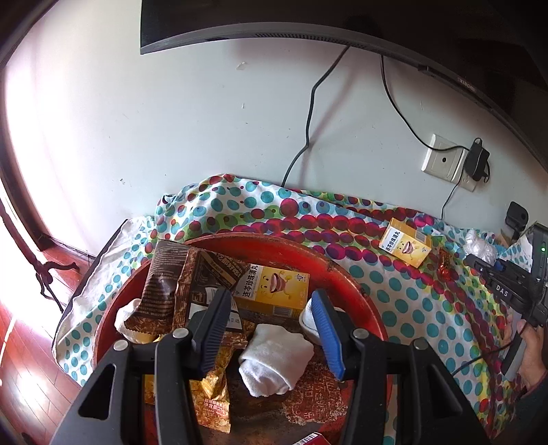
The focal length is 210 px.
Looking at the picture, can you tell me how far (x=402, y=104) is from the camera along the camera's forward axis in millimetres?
261

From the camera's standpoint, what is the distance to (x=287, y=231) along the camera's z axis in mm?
355

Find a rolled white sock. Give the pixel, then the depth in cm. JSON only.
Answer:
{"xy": [274, 359], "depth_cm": 16.6}

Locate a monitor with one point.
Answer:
[308, 24]

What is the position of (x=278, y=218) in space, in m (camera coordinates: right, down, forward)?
(0.015, -0.031, 0.378)

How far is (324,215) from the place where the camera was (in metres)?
0.37

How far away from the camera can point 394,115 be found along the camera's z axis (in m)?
0.28

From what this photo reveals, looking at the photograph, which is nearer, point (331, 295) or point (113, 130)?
point (331, 295)

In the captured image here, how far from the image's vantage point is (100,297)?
0.37 metres

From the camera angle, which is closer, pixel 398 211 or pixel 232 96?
pixel 232 96

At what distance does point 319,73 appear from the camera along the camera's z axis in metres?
0.26

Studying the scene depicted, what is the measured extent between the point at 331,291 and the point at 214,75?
0.41 metres

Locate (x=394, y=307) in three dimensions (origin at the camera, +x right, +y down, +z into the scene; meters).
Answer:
(0.181, 0.104, 0.254)

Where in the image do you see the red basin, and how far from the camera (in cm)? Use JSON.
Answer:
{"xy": [356, 291], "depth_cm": 23.0}

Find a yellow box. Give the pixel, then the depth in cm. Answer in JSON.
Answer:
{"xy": [274, 287], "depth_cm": 23.9}

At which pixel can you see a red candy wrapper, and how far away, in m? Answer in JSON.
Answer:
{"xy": [445, 267], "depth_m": 0.284}

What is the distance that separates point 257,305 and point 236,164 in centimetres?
29.6

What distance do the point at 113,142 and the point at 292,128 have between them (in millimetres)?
464

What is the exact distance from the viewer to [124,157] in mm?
430

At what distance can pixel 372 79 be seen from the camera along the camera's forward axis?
0.815 ft

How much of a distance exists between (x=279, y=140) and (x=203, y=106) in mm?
164

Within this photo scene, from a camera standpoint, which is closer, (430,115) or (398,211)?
(430,115)
